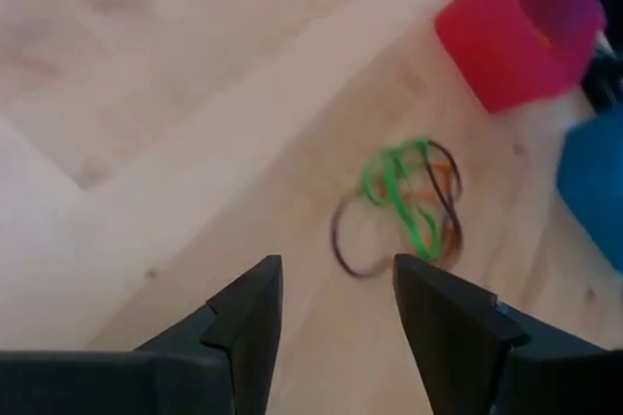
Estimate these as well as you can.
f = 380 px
(1) From the tips of the fingers, how far forward along the approach axis is the blue basket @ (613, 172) in meters?
Solution: It's 0.252 m.
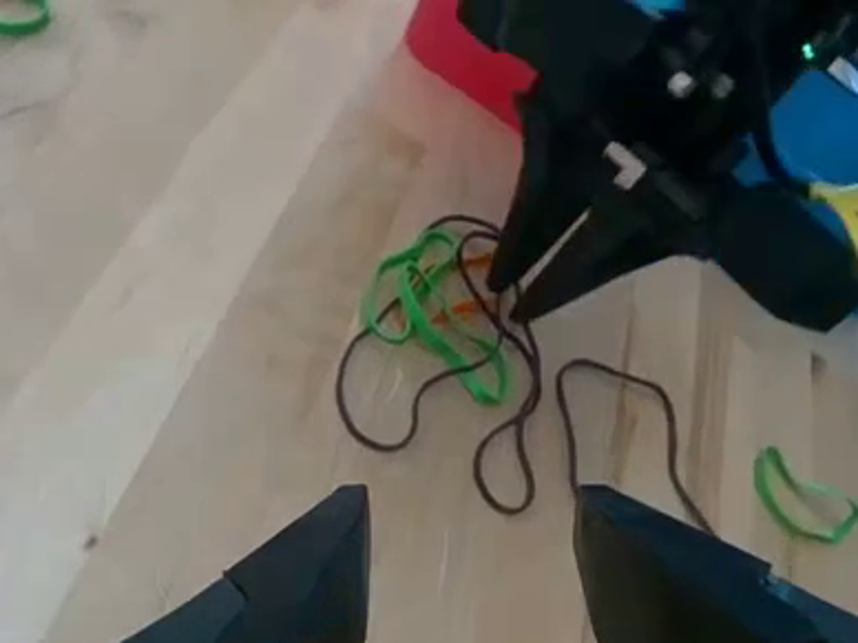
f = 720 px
(2) From the tips of the fingers, how far forward along the approach axis is the shallow red plastic basket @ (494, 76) in meters?
Solution: It's 0.339 m.
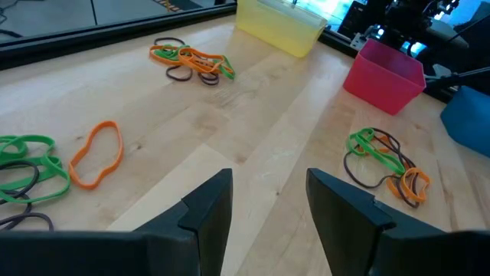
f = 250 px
(3) From the tips of the fingers, how far forward along the approach axis is the shallow red plastic basket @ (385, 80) in meters?
Solution: It's 0.342 m.
